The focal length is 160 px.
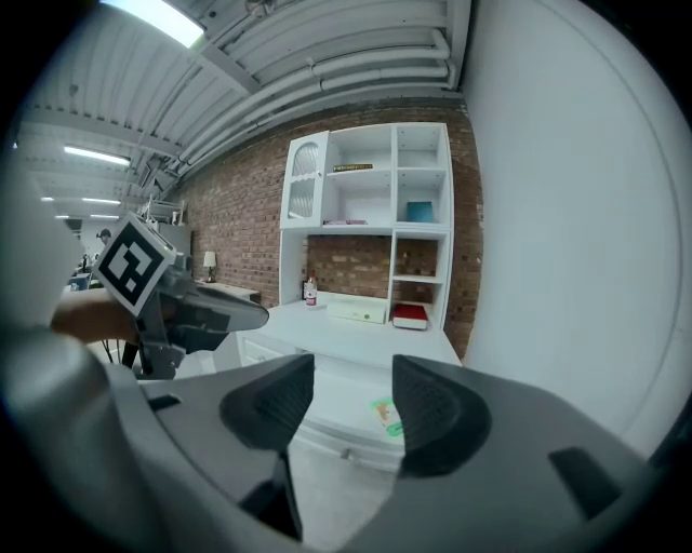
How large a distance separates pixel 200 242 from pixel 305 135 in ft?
6.689

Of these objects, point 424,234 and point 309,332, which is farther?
point 424,234

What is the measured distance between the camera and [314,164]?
0.885 meters

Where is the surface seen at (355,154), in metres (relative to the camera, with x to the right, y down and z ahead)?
(0.036, -0.893, 1.054)

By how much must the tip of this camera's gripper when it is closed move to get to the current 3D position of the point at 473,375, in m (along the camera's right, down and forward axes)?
(0.061, -0.008, -0.051)

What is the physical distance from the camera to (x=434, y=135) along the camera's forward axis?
2.456ft

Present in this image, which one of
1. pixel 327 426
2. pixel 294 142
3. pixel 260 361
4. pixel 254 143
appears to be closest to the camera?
pixel 327 426

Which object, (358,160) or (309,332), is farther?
(358,160)

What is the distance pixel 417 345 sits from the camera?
0.614m

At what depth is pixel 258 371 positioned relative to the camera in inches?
2.52

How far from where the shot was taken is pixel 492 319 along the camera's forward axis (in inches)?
29.39

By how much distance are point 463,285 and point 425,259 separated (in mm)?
321

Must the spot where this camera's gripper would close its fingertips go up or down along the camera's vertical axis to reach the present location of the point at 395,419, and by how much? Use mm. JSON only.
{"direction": "down", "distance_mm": 363}

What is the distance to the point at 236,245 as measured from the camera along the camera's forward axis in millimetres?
1579

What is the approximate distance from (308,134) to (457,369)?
73.24 inches

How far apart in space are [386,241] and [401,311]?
50.0 centimetres

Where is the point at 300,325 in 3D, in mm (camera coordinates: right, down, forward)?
(-247, 250, 761)

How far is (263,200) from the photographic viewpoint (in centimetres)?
141.8

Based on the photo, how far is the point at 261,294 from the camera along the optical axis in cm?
150.0

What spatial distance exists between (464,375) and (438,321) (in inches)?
32.98

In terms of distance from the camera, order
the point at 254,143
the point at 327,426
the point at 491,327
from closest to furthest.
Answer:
the point at 327,426 → the point at 491,327 → the point at 254,143

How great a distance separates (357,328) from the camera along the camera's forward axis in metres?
0.767

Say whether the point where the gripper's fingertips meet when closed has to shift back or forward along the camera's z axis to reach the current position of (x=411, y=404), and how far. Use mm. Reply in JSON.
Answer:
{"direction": "back", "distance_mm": 31}

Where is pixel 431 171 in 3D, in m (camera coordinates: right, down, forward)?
(0.429, -0.546, 0.721)

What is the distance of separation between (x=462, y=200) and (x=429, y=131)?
0.500 metres

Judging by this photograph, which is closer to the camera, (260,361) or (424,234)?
(260,361)

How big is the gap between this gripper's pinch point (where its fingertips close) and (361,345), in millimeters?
562
